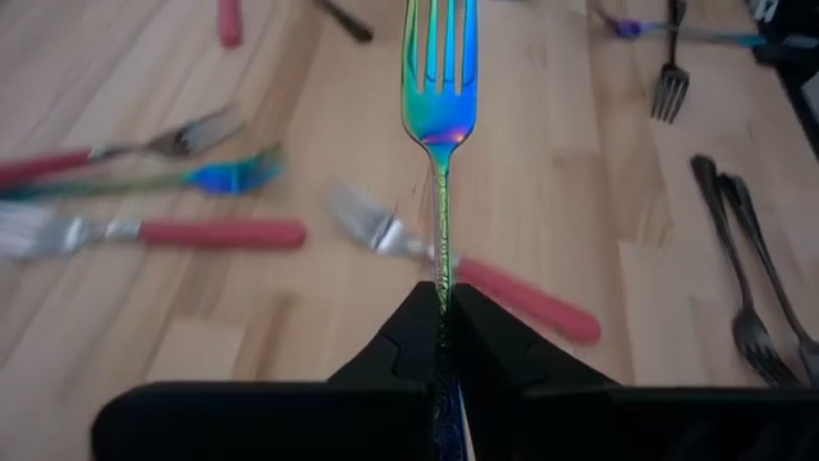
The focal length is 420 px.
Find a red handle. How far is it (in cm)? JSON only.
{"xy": [507, 290], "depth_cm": 25.7}
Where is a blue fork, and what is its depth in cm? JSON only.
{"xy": [439, 110], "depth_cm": 11.5}
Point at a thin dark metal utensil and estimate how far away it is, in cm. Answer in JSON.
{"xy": [675, 81], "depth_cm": 38.6}
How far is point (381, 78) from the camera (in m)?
0.35
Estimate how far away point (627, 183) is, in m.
0.32
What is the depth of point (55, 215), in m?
0.26
